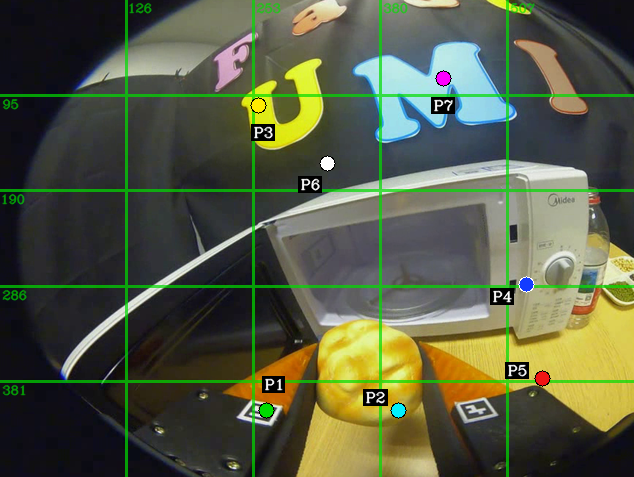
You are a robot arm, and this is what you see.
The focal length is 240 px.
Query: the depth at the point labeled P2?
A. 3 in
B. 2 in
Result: A
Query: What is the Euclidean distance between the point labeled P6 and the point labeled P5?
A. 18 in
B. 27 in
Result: B
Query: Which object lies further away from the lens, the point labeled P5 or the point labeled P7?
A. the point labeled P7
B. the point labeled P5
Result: A
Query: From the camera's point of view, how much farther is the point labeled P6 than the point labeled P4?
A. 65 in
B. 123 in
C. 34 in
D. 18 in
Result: D
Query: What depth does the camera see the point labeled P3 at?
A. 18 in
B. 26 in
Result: B
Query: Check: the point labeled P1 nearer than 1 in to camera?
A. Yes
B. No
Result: B
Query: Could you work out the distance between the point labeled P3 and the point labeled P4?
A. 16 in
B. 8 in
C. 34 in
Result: C
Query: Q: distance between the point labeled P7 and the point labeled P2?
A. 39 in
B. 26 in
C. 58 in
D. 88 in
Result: B
